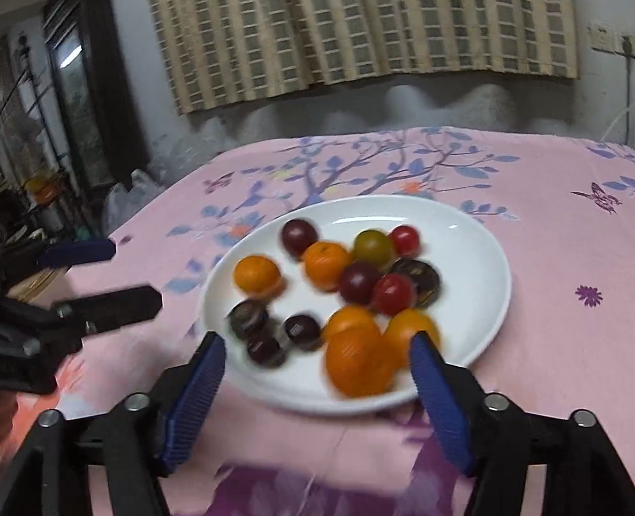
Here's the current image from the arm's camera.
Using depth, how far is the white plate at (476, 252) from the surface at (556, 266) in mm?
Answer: about 84 millimeters
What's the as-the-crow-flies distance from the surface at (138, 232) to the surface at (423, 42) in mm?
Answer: about 820 millimeters
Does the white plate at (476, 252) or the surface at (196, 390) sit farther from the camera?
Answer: the white plate at (476, 252)
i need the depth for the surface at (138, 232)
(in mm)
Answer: about 485 millimeters
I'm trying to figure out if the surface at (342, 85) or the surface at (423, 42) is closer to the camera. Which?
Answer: the surface at (423, 42)
